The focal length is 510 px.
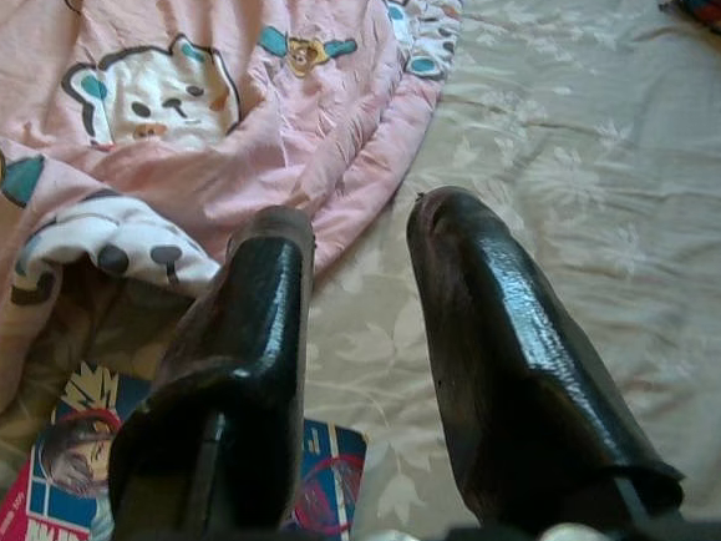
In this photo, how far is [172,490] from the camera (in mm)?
65

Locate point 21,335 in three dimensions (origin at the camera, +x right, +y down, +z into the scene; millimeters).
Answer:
(-210, 40, 302)

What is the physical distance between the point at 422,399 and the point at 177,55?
18.04 inches

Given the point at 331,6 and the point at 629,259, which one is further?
the point at 331,6

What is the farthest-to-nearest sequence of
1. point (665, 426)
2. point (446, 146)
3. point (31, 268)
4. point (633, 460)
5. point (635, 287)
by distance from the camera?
point (446, 146) > point (635, 287) > point (665, 426) > point (31, 268) > point (633, 460)

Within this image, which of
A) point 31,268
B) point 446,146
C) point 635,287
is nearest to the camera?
point 31,268

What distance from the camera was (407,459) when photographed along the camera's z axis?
1.126 feet

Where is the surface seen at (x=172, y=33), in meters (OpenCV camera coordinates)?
(-0.219, -0.276, 0.575)

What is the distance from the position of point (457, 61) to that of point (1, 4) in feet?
1.77

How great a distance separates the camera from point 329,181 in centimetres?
45.5

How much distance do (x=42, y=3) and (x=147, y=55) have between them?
0.501ft

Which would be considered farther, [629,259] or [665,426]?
[629,259]

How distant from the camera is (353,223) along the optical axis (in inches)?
17.37

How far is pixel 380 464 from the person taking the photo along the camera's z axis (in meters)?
0.34

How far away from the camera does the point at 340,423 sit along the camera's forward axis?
0.35 metres

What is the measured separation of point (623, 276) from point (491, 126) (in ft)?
0.73

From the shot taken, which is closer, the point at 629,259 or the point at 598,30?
the point at 629,259

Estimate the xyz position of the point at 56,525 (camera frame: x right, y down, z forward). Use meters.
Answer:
(-0.180, 0.151, 0.289)

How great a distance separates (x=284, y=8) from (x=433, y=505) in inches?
22.92

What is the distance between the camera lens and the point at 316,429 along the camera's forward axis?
0.33 metres

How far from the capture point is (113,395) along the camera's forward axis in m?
0.33

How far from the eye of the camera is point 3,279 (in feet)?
1.06

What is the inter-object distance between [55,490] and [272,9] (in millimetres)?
552
